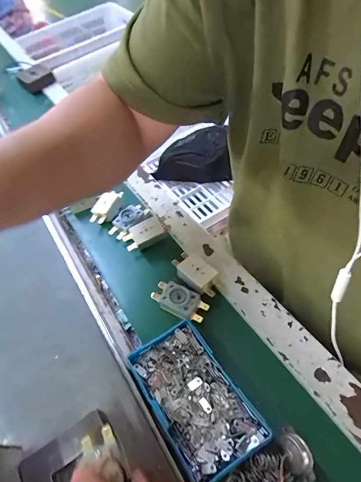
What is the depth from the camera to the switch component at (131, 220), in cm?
40.3
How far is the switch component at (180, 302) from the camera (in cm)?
32.1
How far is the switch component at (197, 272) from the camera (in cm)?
33.5
